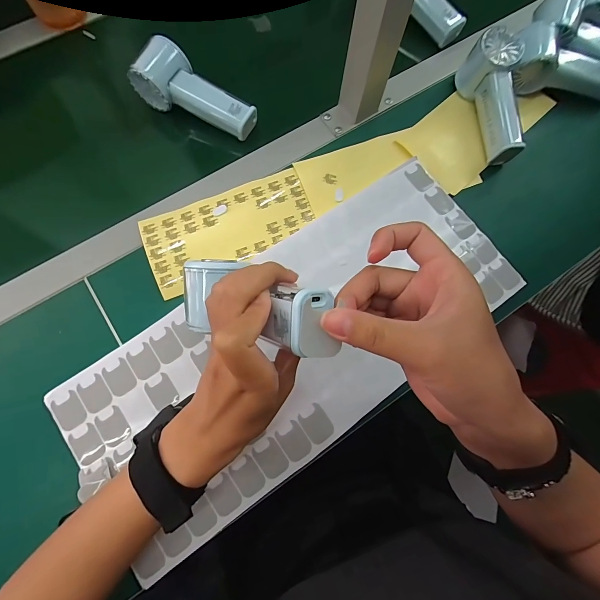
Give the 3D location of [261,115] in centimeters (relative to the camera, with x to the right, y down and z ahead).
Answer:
(-8.2, -39.0, 66.4)

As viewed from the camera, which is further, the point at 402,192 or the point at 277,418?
the point at 402,192

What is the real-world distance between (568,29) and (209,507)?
686 millimetres

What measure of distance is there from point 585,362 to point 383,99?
27.38 inches

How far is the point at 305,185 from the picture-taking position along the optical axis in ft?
1.256

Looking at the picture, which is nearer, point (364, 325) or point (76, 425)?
point (364, 325)

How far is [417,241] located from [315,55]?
0.583 meters

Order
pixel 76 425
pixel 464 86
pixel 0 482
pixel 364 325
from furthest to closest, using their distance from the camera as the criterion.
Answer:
pixel 464 86, pixel 0 482, pixel 76 425, pixel 364 325

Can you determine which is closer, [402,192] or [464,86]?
[402,192]

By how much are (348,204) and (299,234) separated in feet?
0.246

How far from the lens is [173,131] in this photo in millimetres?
439

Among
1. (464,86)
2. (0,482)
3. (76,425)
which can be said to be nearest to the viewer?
(76,425)

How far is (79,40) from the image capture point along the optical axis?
48.3 centimetres

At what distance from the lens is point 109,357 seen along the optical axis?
31.4 cm

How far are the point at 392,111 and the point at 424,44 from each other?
0.460 ft

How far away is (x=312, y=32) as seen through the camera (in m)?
0.570

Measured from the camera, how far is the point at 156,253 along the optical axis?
34.9cm

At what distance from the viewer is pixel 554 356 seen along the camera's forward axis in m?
0.738

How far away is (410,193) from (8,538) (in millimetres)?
578

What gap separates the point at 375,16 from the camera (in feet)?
0.979

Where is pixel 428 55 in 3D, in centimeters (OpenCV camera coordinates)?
(18.6, -35.3, 45.3)

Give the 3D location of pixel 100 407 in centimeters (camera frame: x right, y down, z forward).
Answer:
(-19.3, 10.4, 30.4)

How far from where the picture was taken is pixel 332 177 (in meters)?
0.390
